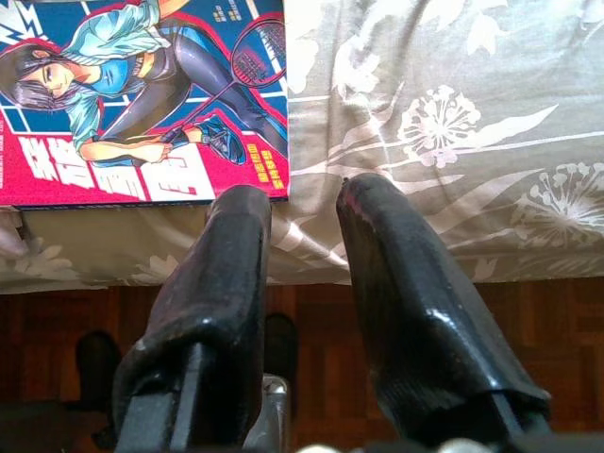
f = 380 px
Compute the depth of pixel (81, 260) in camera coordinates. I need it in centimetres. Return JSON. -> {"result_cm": 32.5}
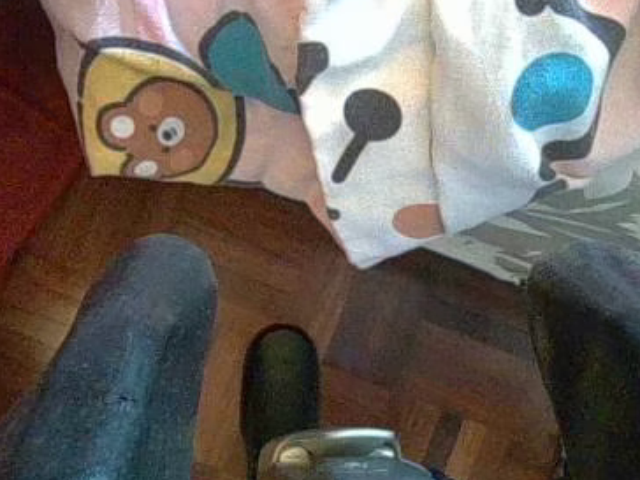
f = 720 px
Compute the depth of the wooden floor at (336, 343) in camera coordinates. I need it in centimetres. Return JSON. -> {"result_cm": 68.9}
